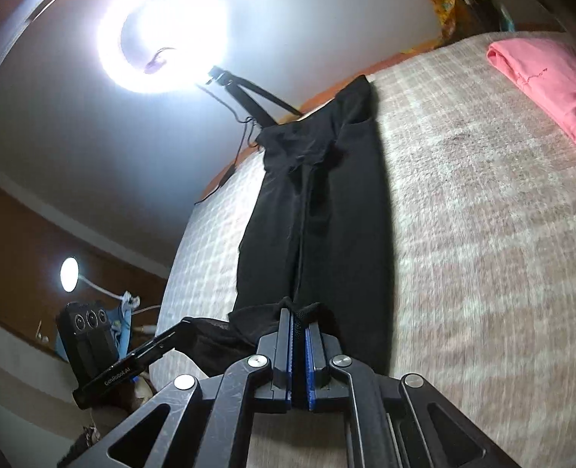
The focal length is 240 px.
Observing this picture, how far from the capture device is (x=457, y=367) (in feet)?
0.314

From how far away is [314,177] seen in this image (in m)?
0.252

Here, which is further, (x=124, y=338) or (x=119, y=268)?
(x=119, y=268)

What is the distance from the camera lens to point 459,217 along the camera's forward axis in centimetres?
13.8

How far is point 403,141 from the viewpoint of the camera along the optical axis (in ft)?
0.686

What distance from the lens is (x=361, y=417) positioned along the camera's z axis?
47 millimetres

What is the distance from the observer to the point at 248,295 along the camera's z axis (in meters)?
0.261

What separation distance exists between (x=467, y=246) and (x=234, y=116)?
1.761 feet

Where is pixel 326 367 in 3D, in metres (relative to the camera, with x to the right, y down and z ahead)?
(0.014, 0.048, 0.073)

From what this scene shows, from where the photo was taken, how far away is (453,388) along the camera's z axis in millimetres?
90

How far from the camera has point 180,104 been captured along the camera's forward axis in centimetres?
46.8

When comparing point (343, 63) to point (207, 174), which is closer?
point (343, 63)

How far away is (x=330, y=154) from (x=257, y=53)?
0.322m

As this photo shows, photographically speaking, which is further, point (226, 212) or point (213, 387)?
point (226, 212)

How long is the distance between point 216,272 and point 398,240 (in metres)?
0.286

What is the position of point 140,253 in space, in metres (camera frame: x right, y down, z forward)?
(-1.084, 0.121, 1.467)

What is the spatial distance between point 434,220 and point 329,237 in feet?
0.314
